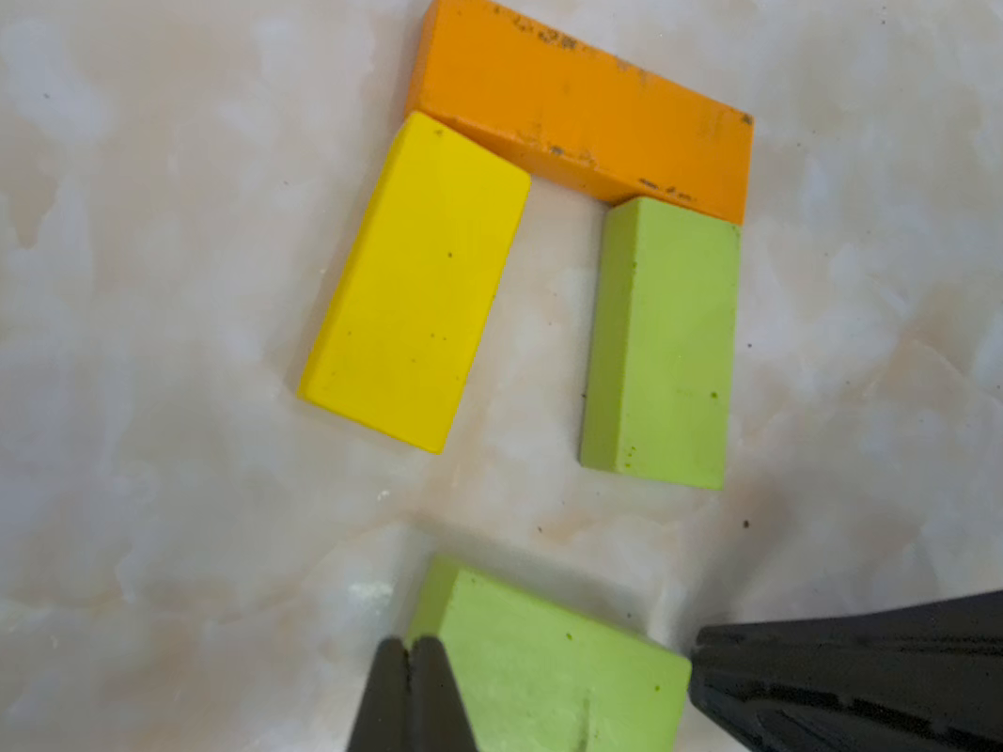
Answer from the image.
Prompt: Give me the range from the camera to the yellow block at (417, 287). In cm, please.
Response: Its depth is about 12.6 centimeters.

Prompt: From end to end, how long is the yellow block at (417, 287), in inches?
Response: Around 2.3 inches, longest side.

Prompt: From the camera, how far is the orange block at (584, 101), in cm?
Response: 14.4 centimeters or so.

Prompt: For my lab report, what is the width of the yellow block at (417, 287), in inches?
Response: It's about 1.2 inches across.

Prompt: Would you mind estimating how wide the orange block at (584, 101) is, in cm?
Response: roughly 3.0 centimeters

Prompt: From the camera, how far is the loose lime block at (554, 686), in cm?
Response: Estimated at 12.7 centimeters.

